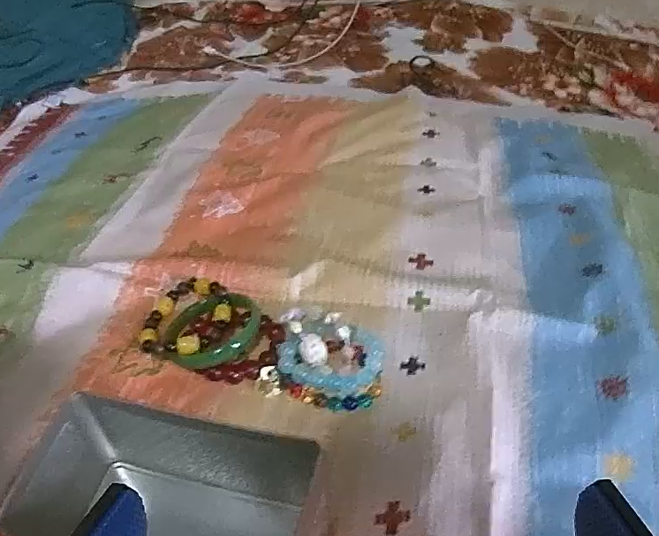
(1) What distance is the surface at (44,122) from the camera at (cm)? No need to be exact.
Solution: The surface at (44,122) has a depth from the camera of 72 centimetres.
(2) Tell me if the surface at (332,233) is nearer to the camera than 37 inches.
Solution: Yes.
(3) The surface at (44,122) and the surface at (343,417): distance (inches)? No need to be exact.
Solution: The straight-line distance between the surface at (44,122) and the surface at (343,417) is 26 inches.
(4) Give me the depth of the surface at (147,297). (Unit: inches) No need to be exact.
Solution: Along the camera's viewing axis, the surface at (147,297) is 16 inches out.
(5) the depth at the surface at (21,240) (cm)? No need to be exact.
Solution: The distance between the lens and the surface at (21,240) is 48 centimetres.
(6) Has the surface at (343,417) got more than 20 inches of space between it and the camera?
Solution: No.
